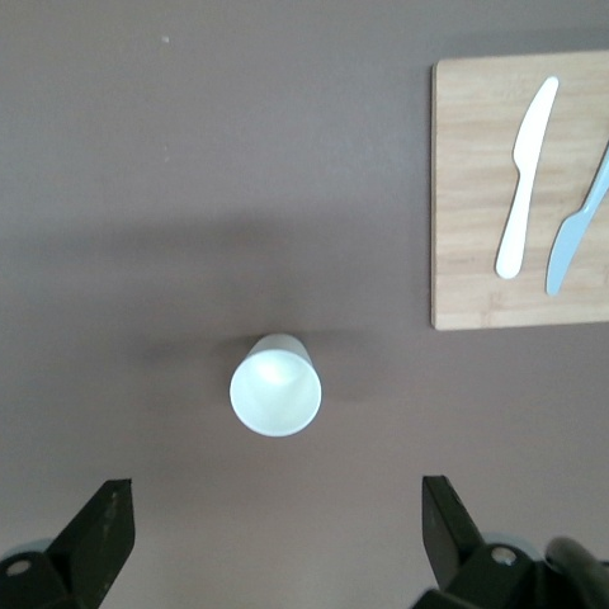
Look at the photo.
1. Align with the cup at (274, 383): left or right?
Left.
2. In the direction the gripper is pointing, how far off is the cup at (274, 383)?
About 0.318 m.
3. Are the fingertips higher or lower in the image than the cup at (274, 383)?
Lower.
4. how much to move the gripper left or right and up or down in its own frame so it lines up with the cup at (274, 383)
Left: 0.021 m / down: 0.054 m.
